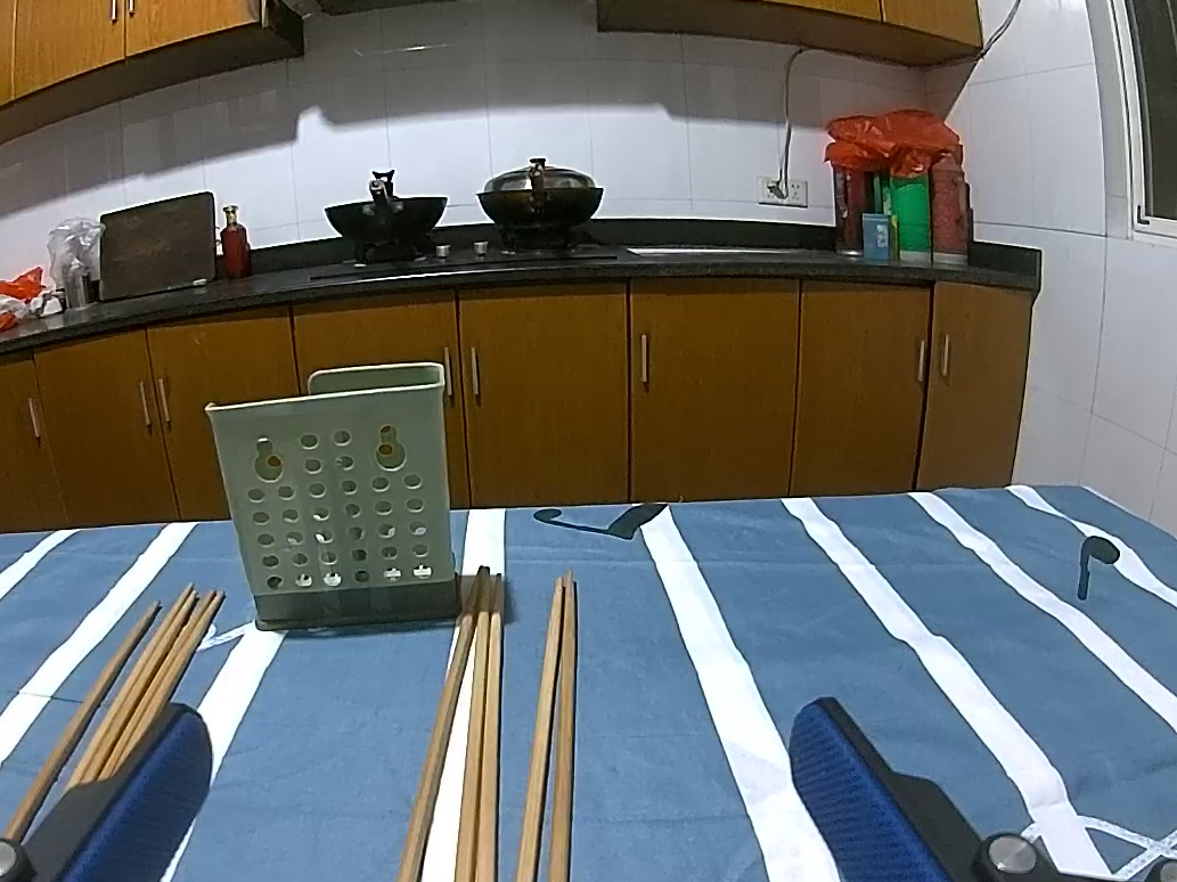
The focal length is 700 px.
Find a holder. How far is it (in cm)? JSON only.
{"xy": [338, 515], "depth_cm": 38.5}
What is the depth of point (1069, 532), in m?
0.457
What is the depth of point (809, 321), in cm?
147.4
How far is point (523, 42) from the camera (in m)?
1.698
